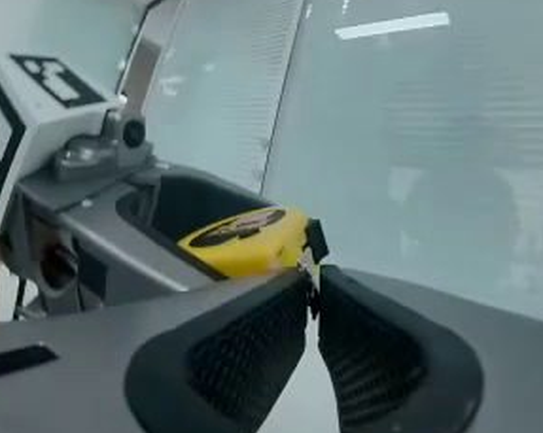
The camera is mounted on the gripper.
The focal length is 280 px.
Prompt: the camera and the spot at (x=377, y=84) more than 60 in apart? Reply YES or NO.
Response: NO

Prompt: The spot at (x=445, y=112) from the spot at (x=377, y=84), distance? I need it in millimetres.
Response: 189 mm

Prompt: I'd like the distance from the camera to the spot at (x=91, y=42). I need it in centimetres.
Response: 186.1 cm

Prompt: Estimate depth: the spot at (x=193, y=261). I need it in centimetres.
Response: 12.0 cm

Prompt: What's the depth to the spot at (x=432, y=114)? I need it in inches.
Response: 20.8 in

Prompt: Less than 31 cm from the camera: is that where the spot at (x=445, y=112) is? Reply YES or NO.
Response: NO

